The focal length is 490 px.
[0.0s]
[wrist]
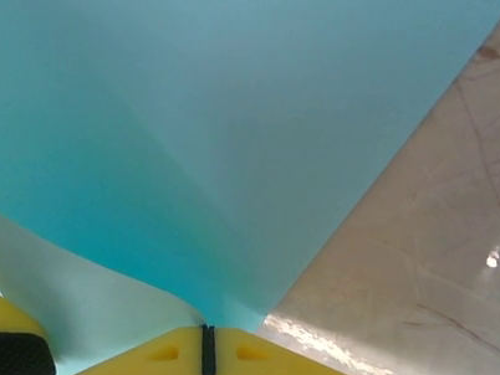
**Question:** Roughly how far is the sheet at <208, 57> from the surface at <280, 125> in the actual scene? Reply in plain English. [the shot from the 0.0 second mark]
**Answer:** ~0.7 inches

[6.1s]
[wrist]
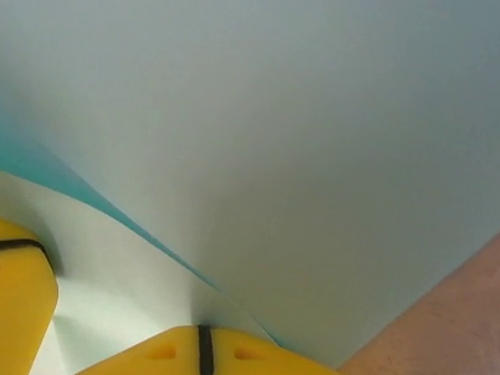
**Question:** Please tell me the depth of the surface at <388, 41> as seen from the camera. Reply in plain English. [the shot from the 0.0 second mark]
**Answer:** The surface at <388, 41> sits about 2.7 inches away.

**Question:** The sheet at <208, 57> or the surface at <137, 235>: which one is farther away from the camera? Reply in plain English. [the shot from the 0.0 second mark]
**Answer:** The farther one is the surface at <137, 235>.

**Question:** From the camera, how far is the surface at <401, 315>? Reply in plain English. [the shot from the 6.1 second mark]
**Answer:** Around 2.8 inches.

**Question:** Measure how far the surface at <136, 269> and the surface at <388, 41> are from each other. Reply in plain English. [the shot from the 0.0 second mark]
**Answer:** Best guess: 2.8 inches.

